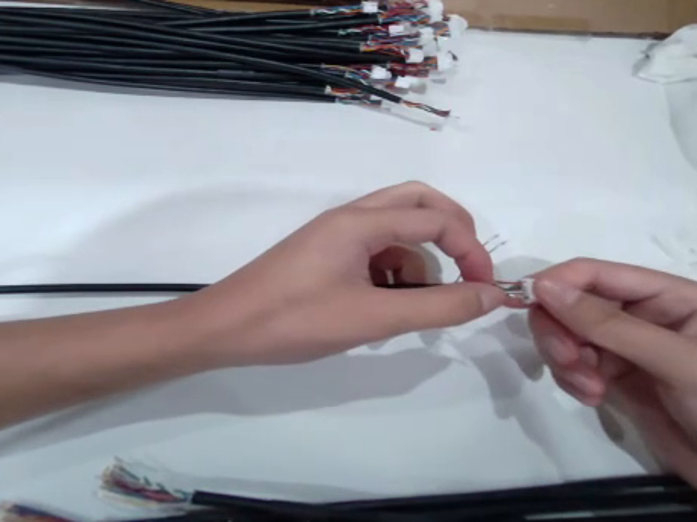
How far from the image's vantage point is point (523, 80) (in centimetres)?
29.9

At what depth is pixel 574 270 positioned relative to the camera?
206 millimetres

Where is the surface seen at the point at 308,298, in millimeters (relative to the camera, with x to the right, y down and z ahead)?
(-14, 16, 175)

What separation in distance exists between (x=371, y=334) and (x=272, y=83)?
0.585ft

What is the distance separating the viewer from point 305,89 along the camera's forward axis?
24.8 centimetres

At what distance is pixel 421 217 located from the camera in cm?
18.7

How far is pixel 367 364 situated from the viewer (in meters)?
0.233

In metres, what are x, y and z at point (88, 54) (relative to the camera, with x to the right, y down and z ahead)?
(-0.133, -0.138, 0.210)

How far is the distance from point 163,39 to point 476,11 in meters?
0.222

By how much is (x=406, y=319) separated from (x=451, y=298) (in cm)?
1.9

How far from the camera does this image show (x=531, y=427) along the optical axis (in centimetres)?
24.4

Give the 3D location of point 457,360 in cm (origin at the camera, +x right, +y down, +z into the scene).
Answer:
(4.8, 5.6, 24.4)

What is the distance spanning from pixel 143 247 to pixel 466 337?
161 millimetres

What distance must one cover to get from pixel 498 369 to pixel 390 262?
83 millimetres

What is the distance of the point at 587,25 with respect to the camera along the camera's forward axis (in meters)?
0.314

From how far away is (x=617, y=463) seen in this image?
249mm

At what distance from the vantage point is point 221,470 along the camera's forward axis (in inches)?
8.45
